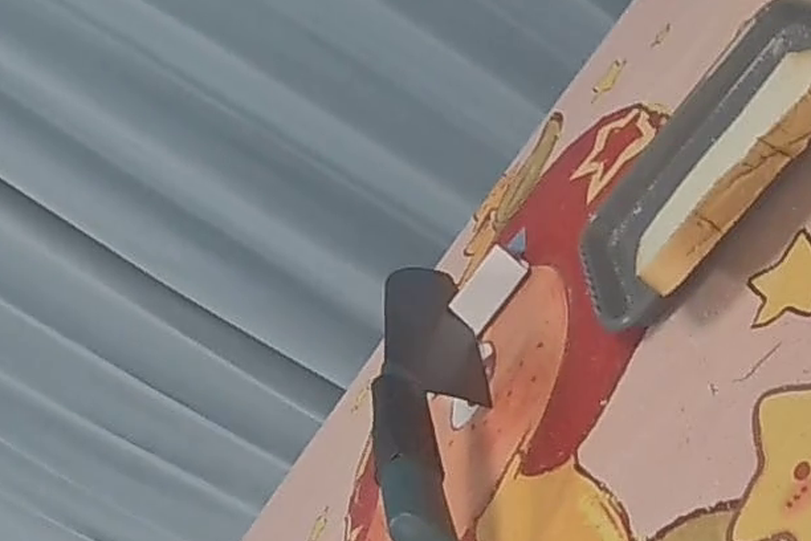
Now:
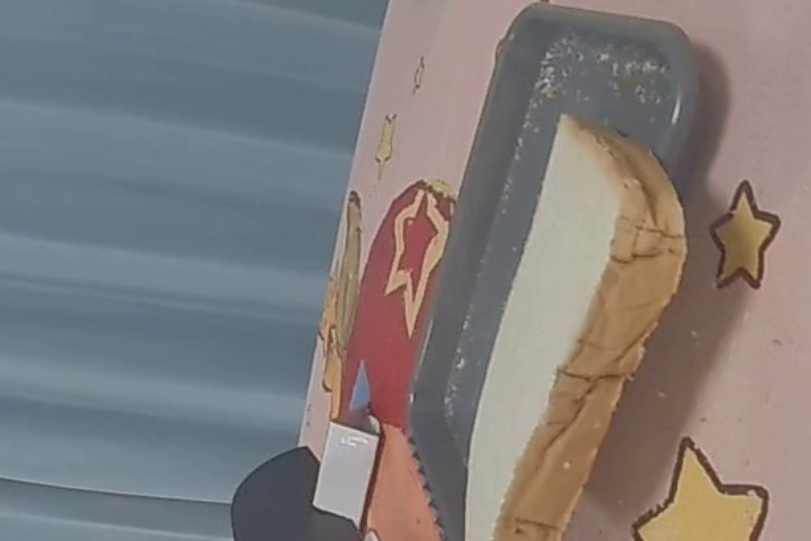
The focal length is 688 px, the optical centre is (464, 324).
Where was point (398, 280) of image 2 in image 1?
[587, 169]
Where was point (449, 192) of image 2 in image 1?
[664, 110]
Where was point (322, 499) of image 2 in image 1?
[456, 307]
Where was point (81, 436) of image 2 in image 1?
[194, 245]
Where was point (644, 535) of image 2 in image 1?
[754, 282]
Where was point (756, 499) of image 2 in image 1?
out of view
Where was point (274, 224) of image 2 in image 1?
[444, 139]
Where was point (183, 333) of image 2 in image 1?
[323, 196]
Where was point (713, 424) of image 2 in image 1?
out of view
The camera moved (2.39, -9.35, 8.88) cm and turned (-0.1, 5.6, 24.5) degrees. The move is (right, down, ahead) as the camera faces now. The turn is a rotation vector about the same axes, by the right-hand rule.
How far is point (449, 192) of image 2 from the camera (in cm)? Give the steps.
Match in image 1: (664, 110)
Lens distortion: too large to triangulate
Estimated depth: about 28.6 cm
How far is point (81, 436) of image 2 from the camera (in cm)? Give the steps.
Match in image 1: (194, 245)
Lens distortion: too large to triangulate
Estimated depth: about 105.7 cm
